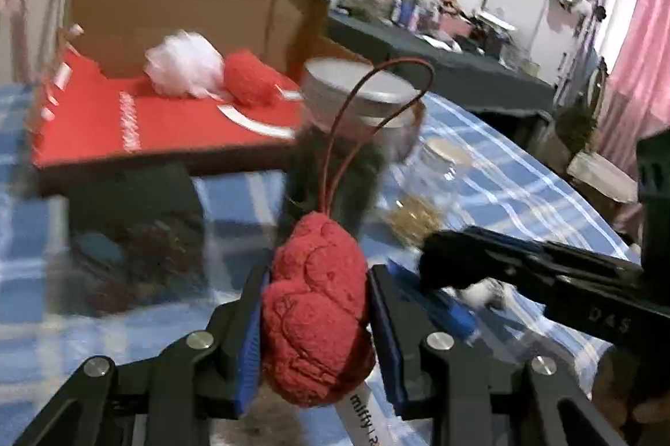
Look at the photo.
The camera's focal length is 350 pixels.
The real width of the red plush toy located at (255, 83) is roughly 0.057 metres.
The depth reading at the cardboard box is 0.303 metres.
